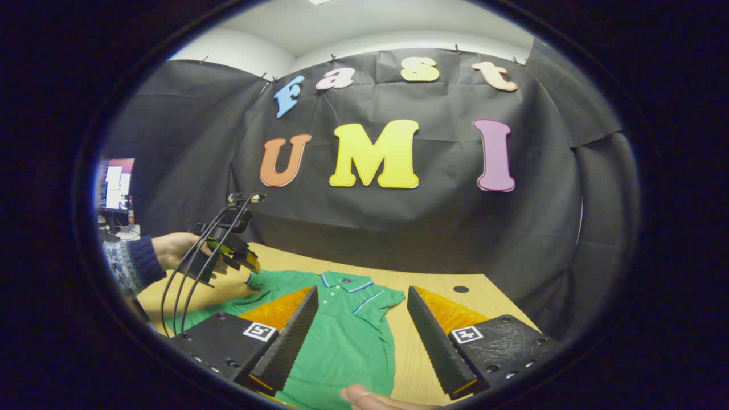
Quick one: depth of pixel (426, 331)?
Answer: Roughly 85 mm.
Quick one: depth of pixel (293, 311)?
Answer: Roughly 97 mm.
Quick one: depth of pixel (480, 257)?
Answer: Roughly 539 mm.
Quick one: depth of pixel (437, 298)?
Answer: Roughly 112 mm.
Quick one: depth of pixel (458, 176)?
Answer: Roughly 552 mm.
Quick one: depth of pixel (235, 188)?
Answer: Roughly 856 mm.
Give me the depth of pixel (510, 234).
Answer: I'd estimate 487 mm.
